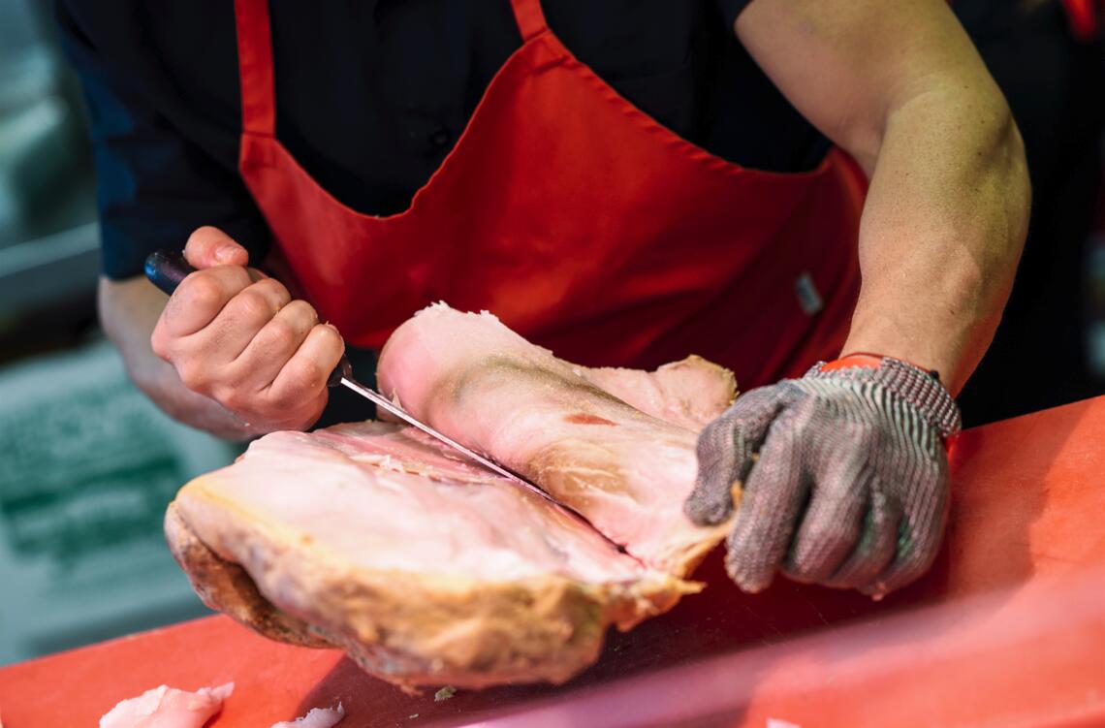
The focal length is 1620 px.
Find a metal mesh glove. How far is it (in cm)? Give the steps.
Location: (831, 476)
Endpoints: (699, 522), (960, 426)
Apparent span = sqrt((960 - 699)**2 + (522 - 426)**2) = 278 px
Real span ~ 14.1 cm
Distance = focal length * real span / apparent span = 1620 * 14.1 / 278 = 82.2 cm
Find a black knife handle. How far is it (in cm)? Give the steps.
Location: (179, 270)
Endpoints: (148, 258), (347, 377)
Apparent span = sqrt((347 - 148)**2 + (377 - 258)**2) = 232 px
Real span ~ 15.5 cm
Distance = focal length * real span / apparent span = 1620 * 15.5 / 232 = 108.2 cm
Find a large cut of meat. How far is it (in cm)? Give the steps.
Location: (462, 522)
Endpoints: (183, 566), (692, 464)
Apparent span = sqrt((692 - 183)**2 + (566 - 464)**2) = 519 px
Real span ~ 27.0 cm
Distance = focal length * real span / apparent span = 1620 * 27.0 / 519 = 84.3 cm
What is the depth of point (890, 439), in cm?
82.9
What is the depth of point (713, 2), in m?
1.172
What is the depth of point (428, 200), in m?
1.196
